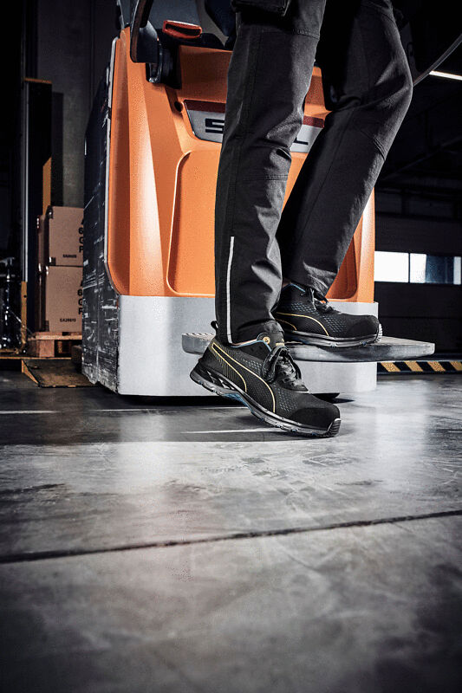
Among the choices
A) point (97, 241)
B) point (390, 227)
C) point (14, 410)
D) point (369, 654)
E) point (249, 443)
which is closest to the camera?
point (369, 654)

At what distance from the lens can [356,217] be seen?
5.50 ft

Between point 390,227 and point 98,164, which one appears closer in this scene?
point 98,164

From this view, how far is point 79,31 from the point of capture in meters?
7.05

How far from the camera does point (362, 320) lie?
1.60 metres

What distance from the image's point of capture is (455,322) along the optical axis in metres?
18.7

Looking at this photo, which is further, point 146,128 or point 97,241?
point 97,241

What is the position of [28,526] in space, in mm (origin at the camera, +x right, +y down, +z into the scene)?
(-280, 248, 776)

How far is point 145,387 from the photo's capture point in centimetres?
210

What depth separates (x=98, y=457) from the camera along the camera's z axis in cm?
123

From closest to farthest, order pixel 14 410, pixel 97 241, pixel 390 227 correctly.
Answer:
pixel 14 410
pixel 97 241
pixel 390 227

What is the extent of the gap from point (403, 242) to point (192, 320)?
1685 centimetres

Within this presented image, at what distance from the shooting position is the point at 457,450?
1.35 m

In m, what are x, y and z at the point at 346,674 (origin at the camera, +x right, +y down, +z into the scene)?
(0.09, 0.27, 0.46)

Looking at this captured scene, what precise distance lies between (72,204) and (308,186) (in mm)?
5877

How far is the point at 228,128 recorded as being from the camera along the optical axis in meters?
1.50

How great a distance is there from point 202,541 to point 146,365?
4.63ft

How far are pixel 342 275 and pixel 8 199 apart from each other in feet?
66.1

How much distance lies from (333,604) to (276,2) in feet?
4.51

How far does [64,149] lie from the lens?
7.04 meters

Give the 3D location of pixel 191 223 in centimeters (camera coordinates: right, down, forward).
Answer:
(-15, -47, 215)

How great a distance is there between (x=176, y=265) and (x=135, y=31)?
0.82 m
